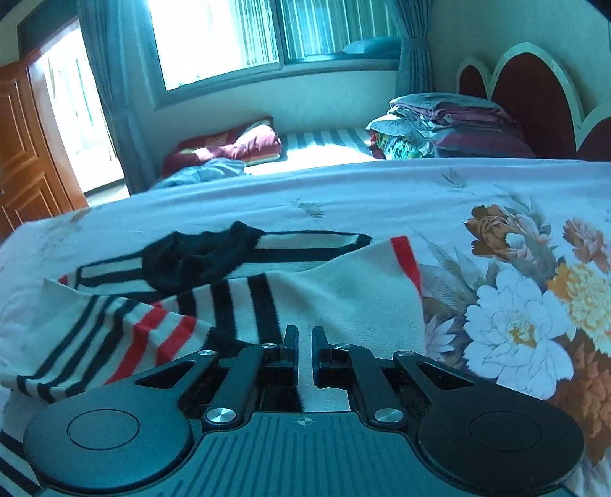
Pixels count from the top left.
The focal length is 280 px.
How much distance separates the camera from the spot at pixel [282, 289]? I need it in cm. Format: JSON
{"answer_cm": 25.4}
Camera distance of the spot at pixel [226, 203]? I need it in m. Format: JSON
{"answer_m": 0.416}
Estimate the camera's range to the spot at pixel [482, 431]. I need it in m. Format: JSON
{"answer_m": 0.045}
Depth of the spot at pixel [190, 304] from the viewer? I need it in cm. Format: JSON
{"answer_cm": 25.6}
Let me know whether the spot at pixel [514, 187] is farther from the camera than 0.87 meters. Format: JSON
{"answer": false}
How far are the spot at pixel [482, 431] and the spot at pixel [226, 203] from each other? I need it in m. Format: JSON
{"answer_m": 0.424}
